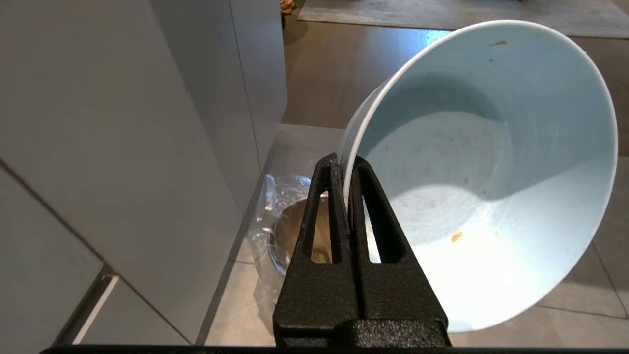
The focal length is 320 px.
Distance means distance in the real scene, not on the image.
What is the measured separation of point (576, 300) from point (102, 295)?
3.220 feet

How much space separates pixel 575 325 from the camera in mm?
730

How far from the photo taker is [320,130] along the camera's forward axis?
3.864 feet

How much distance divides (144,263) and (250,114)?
17.22 inches

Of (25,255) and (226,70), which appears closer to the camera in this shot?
(25,255)

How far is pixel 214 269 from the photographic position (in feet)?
2.218

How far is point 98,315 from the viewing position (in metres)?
0.354

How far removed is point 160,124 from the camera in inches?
16.76

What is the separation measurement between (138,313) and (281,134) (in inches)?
32.39

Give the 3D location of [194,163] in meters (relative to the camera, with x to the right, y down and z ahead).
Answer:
(-0.197, -0.032, 0.531)

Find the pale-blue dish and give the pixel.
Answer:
(487, 166)

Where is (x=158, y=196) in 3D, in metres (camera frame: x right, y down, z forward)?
(-0.214, 0.019, 0.442)

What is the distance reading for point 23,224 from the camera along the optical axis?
260 mm

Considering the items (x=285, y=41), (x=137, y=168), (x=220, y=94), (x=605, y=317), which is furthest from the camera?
(x=285, y=41)

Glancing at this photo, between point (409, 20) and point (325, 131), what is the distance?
1.132 m

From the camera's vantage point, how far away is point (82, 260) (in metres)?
0.325

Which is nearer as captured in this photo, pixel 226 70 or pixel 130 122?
pixel 130 122

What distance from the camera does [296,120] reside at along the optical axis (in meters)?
1.221
